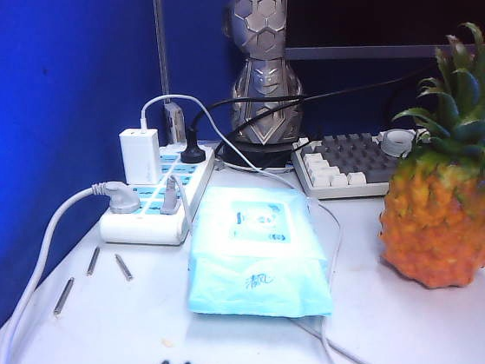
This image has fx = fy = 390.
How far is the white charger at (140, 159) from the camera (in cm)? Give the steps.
Physical size ≈ 7.5 cm
Edges: (137, 128), (144, 184)
Size in the image = sqrt((144 - 137)^2 + (184 - 128)^2) = 56 px
Depth = focal length * physical size / size in the image = 390 * 7.5 / 56 = 52.2 cm
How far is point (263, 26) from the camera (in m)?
0.583
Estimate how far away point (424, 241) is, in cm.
34.8
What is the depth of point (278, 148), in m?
0.643
